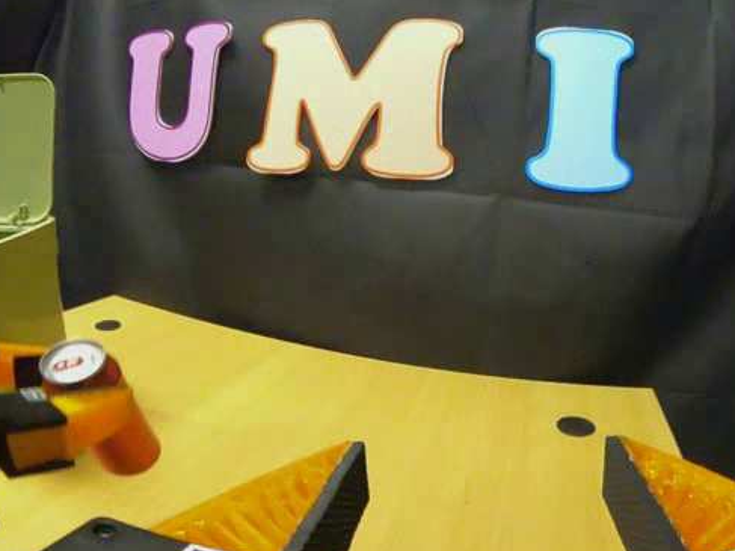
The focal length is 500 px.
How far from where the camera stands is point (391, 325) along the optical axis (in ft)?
2.740

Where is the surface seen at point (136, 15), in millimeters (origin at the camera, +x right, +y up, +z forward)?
(-574, 650, 911)

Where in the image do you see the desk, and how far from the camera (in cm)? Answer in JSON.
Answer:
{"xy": [459, 520], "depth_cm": 42.0}

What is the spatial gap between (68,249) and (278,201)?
22.79 inches

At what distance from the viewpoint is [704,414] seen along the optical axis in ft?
2.380

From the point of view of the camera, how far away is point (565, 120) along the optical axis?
2.162 feet

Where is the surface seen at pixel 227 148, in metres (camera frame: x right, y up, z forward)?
(-0.268, 0.259, 0.872)

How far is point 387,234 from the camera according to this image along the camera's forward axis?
0.797 meters

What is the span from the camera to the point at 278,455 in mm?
534

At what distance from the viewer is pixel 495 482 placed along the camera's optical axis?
48.1 centimetres

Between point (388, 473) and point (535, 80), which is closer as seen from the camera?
point (388, 473)

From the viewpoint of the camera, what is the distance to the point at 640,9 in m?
0.587

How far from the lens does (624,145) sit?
644 mm

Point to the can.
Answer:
(130, 446)

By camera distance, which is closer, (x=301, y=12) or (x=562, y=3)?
(x=562, y=3)

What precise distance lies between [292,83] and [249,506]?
0.825 m

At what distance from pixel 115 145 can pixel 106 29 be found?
1.126 feet

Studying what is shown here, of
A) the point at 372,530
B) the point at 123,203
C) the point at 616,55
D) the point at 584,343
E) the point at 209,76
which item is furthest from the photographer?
the point at 123,203

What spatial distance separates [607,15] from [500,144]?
29.8 cm
